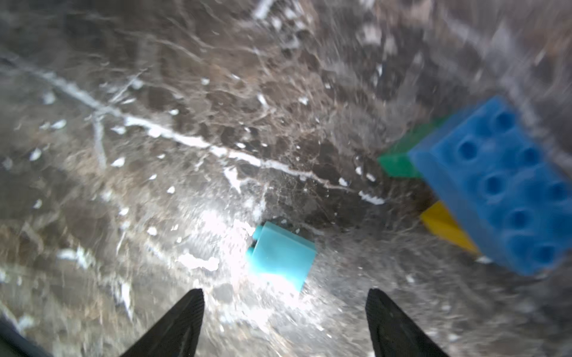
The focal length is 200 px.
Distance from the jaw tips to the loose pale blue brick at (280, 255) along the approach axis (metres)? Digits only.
0.035
